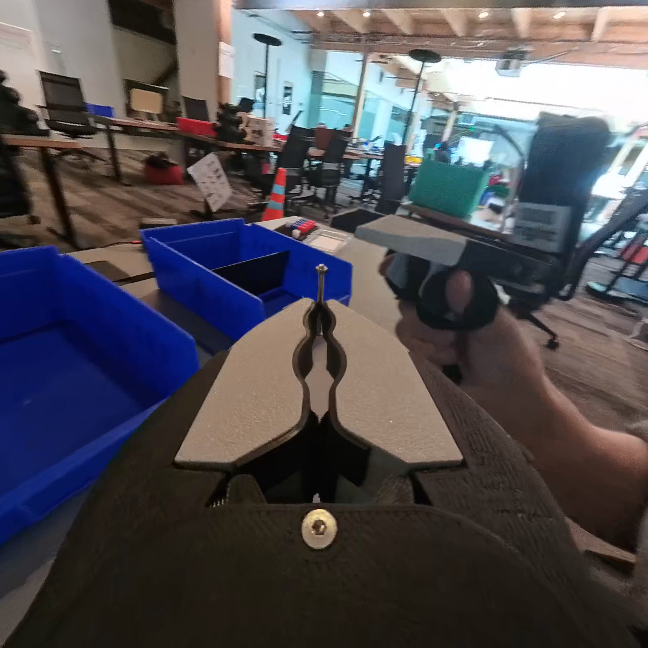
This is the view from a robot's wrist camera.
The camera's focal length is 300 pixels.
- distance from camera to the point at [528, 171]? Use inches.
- 8.2 in
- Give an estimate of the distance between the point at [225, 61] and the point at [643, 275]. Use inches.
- 278.9 in
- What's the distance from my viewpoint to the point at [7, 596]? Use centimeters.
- 18.9 cm
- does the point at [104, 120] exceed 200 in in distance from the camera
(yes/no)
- no
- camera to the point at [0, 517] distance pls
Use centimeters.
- 18.3 cm
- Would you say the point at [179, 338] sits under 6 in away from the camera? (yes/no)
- no
